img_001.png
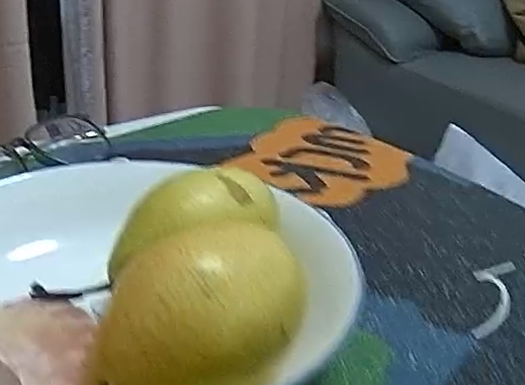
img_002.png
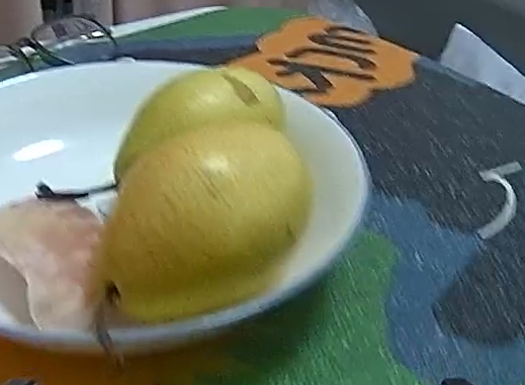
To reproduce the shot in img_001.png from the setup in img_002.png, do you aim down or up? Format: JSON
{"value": "up"}
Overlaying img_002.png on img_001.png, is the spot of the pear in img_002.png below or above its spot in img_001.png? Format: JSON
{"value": "above"}
